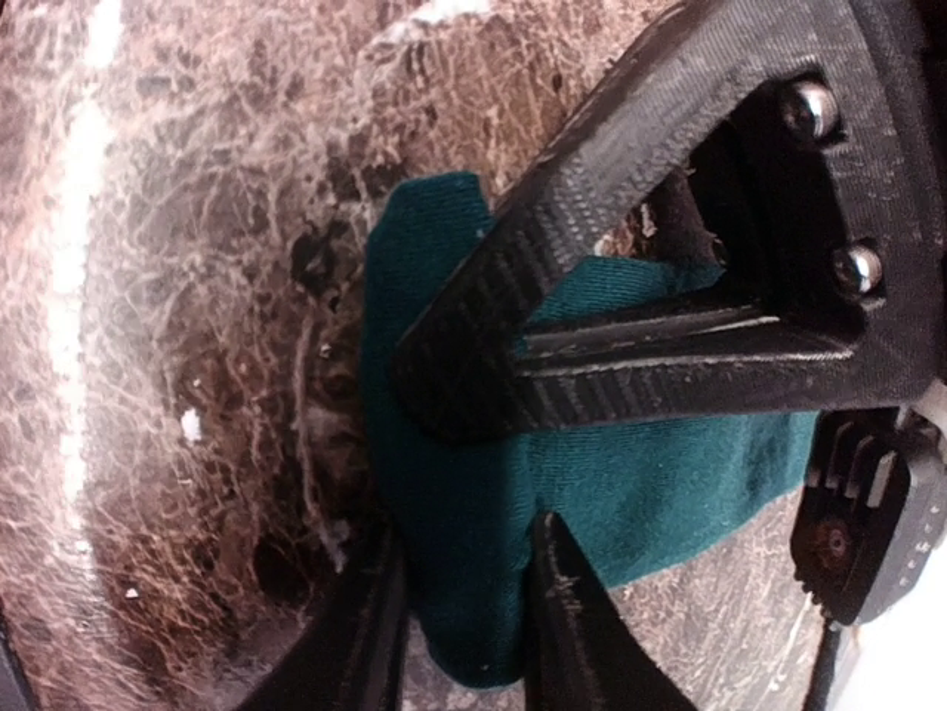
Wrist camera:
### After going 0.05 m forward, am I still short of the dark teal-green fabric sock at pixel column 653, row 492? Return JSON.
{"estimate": false}

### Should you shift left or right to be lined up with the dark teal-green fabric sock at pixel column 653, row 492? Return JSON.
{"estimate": "right"}

